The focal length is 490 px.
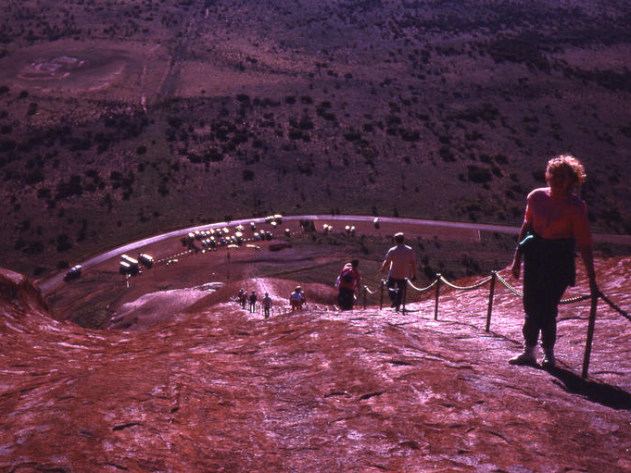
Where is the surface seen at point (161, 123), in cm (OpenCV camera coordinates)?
(-1938, -1424, 6226)

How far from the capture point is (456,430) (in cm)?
451

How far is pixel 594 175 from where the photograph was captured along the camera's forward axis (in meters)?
56.8

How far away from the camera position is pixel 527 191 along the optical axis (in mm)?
54492

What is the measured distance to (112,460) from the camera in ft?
13.0

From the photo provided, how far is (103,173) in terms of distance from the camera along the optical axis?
2059 inches

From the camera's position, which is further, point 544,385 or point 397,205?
point 397,205

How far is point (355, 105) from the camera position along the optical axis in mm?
68567

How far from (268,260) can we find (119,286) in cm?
1106

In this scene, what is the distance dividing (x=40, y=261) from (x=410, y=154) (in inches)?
1599

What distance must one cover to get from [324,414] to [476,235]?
4509cm

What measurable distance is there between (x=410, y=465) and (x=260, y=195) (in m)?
49.1

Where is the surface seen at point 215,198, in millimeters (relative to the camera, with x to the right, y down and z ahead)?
(-10338, -3926, 51052)

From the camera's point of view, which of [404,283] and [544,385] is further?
[404,283]

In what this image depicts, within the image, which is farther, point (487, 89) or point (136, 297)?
point (487, 89)

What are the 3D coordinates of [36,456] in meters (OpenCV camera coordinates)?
(-2.22, 1.75, 3.93)

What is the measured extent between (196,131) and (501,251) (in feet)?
125

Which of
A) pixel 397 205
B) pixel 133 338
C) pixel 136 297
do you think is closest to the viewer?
pixel 133 338

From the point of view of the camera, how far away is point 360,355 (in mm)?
6169

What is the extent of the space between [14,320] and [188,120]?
56875mm

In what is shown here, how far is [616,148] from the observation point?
61.8 meters

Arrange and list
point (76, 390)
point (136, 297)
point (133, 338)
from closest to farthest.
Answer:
point (76, 390) → point (133, 338) → point (136, 297)

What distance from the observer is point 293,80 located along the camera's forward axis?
74433 millimetres
